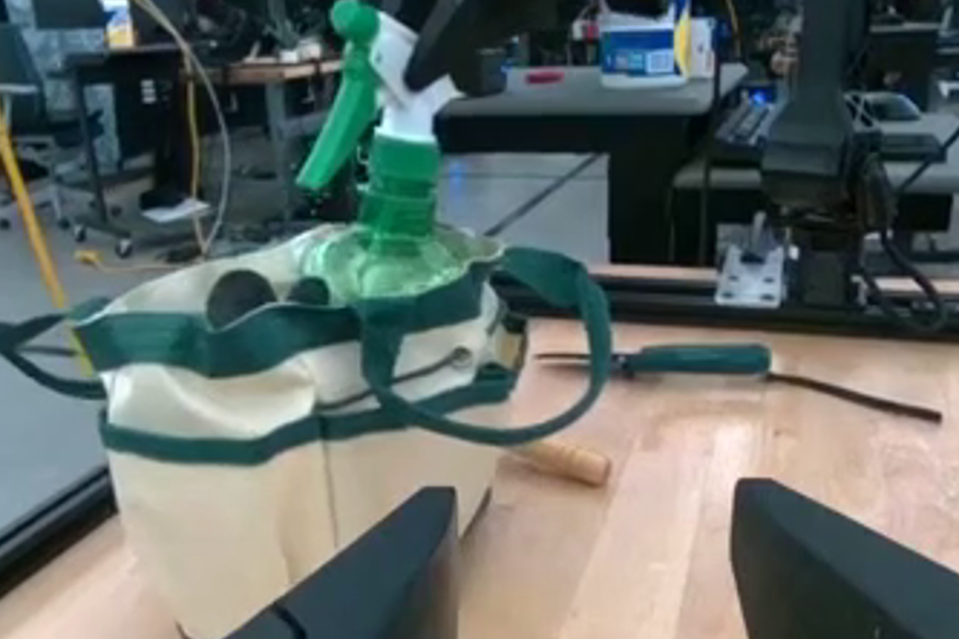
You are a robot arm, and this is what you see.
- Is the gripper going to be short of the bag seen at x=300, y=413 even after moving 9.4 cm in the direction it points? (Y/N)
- Y.
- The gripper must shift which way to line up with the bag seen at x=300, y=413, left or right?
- I'm going with left.
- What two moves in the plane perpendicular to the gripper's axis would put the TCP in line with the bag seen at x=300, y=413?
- Move the gripper 8.1 cm to the left and 7.5 cm down.
